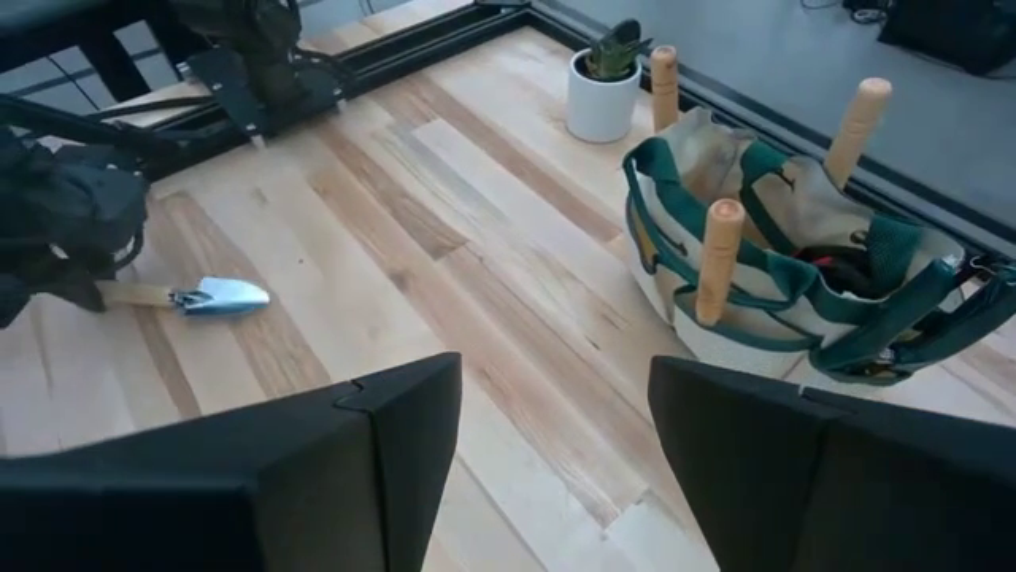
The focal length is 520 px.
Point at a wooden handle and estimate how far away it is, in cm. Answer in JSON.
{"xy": [865, 108], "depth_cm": 28.5}
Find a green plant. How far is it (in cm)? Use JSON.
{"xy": [615, 50], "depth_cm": 54.2}
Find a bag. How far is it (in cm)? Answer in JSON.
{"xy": [862, 340], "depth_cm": 27.0}
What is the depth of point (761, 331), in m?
0.311
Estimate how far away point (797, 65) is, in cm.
227.4
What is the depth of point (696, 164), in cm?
37.7
